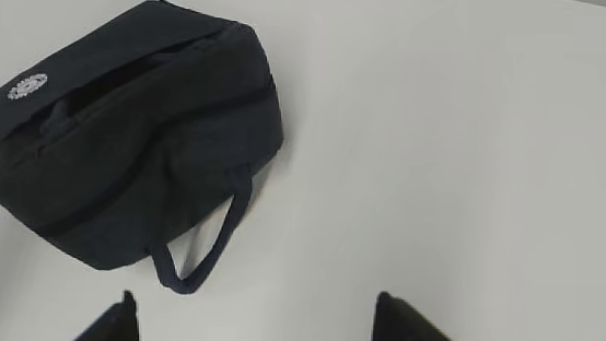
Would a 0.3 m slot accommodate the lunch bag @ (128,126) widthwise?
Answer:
yes
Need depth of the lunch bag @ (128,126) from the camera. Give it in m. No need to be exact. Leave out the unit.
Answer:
0.36
